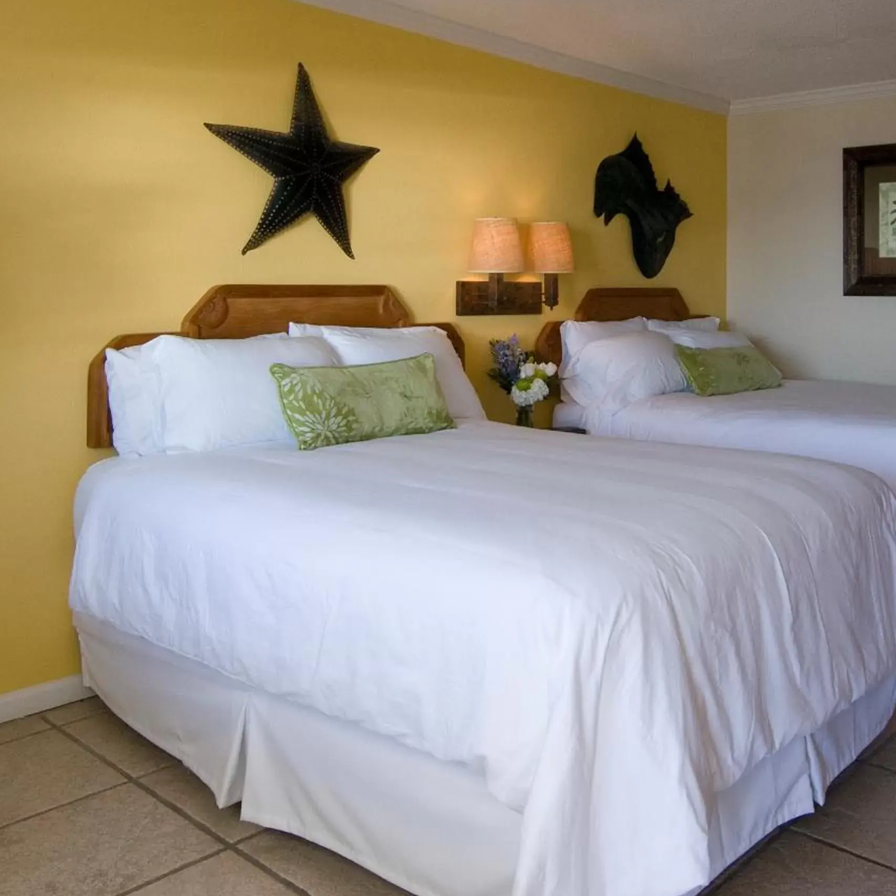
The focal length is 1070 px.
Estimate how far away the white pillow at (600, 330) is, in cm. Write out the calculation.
Opposite edges: (559, 372), (646, 318)
Physical size ≈ 47.0 cm
Apparent size = √((646 - 559)² + (372 - 318)²) = 102 px
Distance = focal length · physical size / apparent size = 1070 · 47.0 / 102 = 493.0 cm
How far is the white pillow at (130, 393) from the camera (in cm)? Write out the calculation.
Opposite edges: (128, 346), (140, 456)
Physical size ≈ 33.5 cm
Apparent size = √((140 - 128)² + (456 - 346)²) = 111 px
Distance = focal length · physical size / apparent size = 1070 · 33.5 / 111 = 322.9 cm
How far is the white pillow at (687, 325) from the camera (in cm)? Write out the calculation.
Opposite edges: (647, 327), (720, 325)
Physical size ≈ 37.4 cm
Apparent size = √((720 - 647)² + (327 - 325)²) = 73 px
Distance = focal length · physical size / apparent size = 1070 · 37.4 / 73 = 548.2 cm
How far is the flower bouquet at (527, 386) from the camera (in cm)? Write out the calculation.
Opposite edges: (517, 336), (517, 423)
Physical size ≈ 37.5 cm
Apparent size = 423 - 336 = 87 px
Distance = focal length · physical size / apparent size = 1070 · 37.5 / 87 = 461.2 cm
